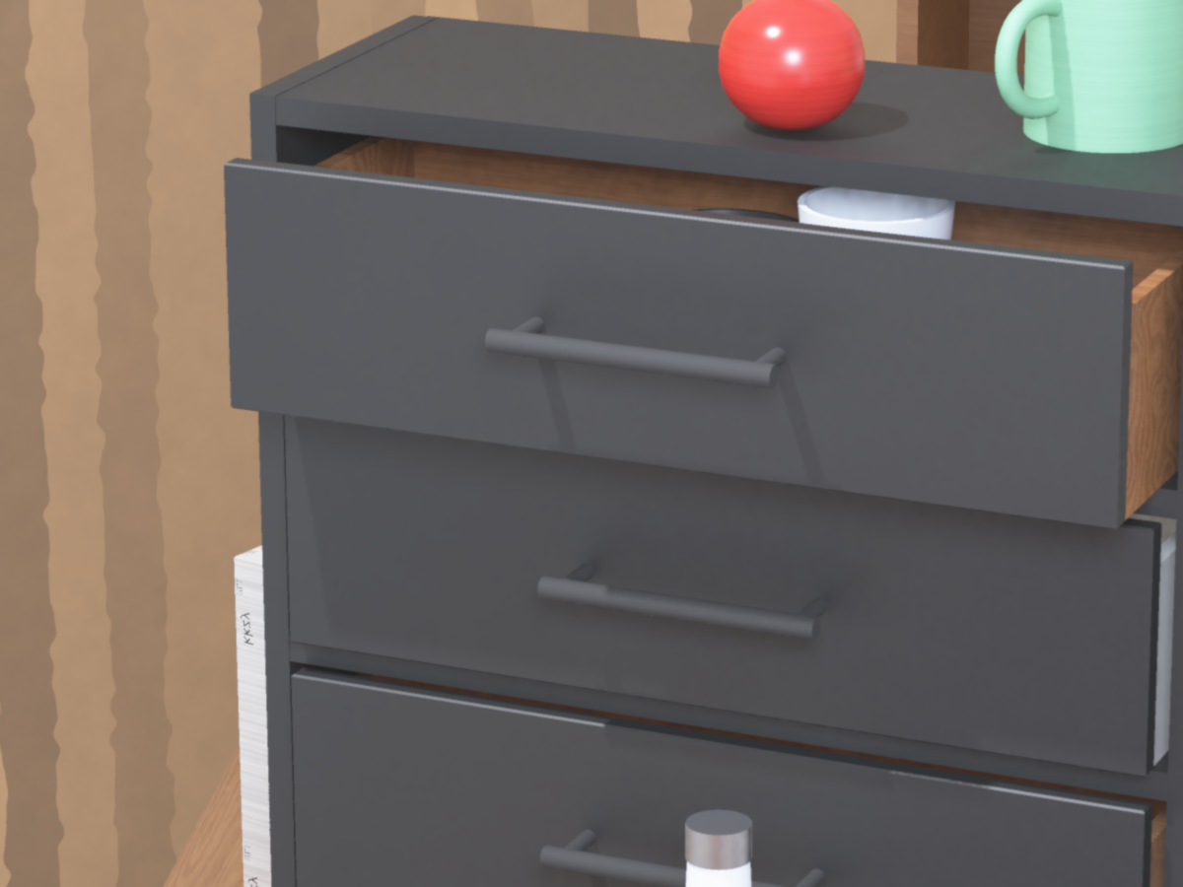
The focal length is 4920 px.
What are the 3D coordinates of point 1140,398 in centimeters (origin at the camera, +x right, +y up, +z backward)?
(24.6, 2.0, -220.7)

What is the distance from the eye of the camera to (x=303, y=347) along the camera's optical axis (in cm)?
234.2

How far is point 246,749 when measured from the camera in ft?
9.41

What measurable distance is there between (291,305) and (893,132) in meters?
0.30

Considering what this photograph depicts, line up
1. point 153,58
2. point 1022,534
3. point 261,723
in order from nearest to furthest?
point 1022,534, point 261,723, point 153,58

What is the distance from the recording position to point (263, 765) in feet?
9.40

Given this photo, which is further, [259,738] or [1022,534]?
[259,738]

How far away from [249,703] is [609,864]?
524 mm

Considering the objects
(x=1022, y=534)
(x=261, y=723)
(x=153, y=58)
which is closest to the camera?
(x=1022, y=534)

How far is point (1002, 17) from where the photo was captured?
4.06 meters

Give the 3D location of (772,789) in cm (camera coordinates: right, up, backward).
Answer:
(8.7, -16.7, -236.9)

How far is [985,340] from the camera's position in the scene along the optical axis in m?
2.19

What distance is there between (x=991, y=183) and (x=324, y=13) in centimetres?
276.5

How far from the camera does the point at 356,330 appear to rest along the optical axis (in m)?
2.33

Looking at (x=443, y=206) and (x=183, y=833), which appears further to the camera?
(x=183, y=833)

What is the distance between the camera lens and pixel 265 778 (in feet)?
9.40

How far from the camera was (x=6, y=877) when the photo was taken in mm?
5064

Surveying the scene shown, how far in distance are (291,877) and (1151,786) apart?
47.3cm

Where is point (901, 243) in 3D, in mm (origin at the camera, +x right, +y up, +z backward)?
(138, 89, -2196)

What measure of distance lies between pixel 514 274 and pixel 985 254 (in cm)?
23.4

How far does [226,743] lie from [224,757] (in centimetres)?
1.5

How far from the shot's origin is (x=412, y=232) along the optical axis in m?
2.30

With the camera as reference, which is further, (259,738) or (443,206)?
(259,738)
